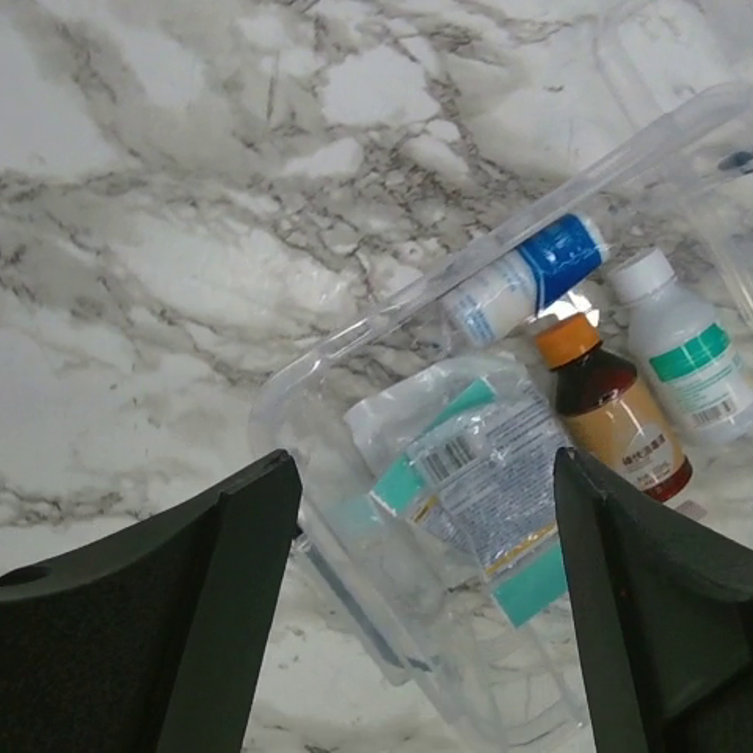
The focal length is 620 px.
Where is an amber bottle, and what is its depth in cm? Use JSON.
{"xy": [615, 421], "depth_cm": 29.0}
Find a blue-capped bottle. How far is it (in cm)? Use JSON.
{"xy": [527, 280], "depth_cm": 28.9}
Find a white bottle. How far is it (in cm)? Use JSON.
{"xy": [687, 349], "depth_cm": 29.2}
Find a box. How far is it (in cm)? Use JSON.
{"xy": [427, 628], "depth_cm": 33.5}
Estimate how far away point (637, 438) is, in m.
0.292
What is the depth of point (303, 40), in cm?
30.0
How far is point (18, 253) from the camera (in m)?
0.292
